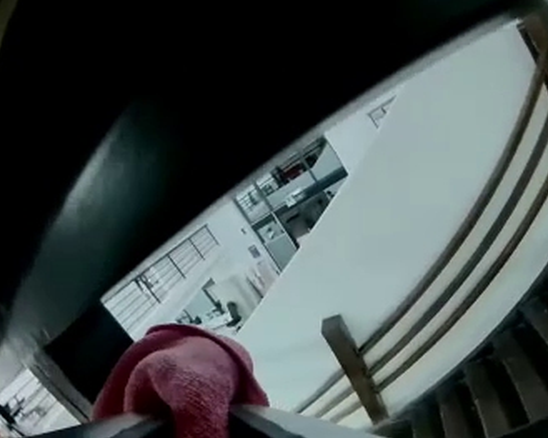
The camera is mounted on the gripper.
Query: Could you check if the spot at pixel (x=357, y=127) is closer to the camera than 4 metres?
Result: No
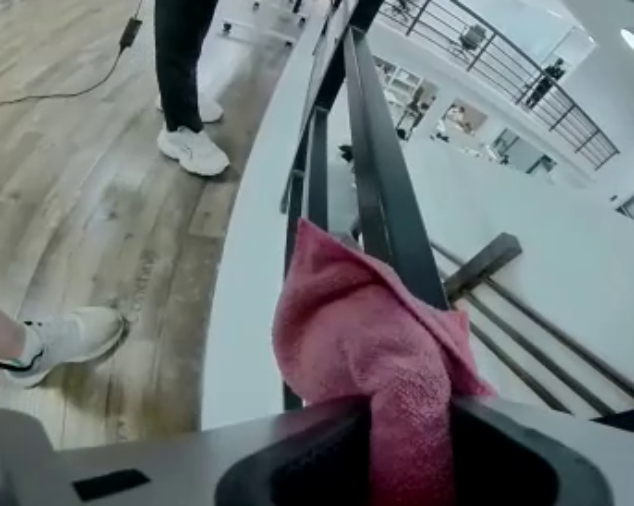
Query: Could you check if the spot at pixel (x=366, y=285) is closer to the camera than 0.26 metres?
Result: Yes
